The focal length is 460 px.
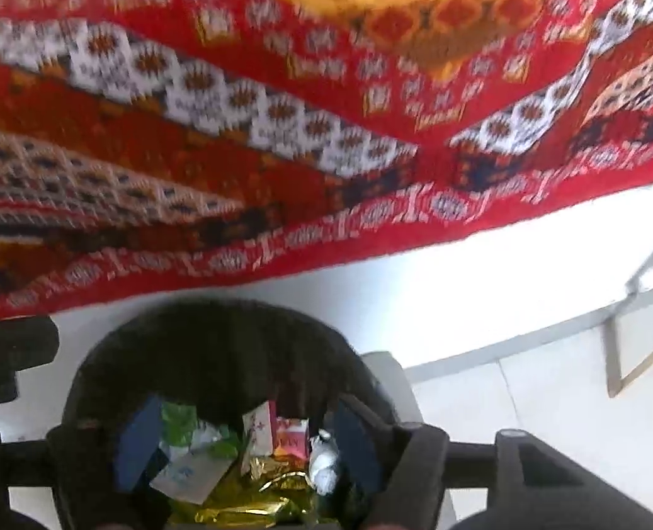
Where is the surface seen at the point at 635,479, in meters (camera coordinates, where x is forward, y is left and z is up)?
(0.661, -0.592, -0.376)

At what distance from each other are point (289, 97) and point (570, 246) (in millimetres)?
445

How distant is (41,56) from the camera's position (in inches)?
6.72

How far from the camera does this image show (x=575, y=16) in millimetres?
206

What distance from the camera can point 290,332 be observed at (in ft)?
1.293

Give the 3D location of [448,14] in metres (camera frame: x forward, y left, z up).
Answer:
(0.200, -0.063, 0.121)

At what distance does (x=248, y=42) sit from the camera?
0.629 ft

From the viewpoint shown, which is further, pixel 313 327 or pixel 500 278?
pixel 500 278

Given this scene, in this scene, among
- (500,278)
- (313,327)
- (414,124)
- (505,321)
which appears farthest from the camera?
(505,321)

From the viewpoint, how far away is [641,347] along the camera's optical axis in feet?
2.553

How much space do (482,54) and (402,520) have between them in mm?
233

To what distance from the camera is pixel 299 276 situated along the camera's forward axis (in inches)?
15.69

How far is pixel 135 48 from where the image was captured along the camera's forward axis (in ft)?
0.589

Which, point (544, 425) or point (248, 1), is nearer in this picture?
point (248, 1)

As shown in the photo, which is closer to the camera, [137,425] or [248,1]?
[137,425]

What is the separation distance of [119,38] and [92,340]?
0.343 metres

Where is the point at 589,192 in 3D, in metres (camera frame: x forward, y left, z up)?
(0.355, -0.228, 0.063)

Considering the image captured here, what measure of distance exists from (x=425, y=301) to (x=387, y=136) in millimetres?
290

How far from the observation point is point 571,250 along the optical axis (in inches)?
21.09

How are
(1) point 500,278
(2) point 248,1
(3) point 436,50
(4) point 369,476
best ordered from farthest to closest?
(1) point 500,278, (3) point 436,50, (2) point 248,1, (4) point 369,476

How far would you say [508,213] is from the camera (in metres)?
0.339

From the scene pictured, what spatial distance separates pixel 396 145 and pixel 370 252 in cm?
10.7

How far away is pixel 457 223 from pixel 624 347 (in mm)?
687
